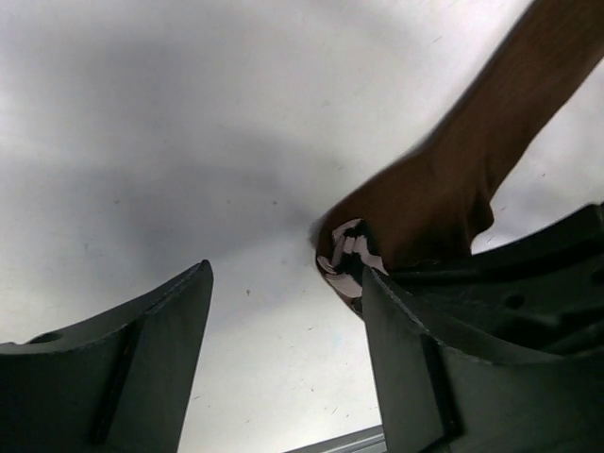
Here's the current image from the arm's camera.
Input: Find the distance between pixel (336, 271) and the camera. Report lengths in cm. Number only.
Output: 19.3
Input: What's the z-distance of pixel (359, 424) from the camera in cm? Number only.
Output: 35.1
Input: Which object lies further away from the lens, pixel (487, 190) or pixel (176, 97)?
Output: pixel (487, 190)
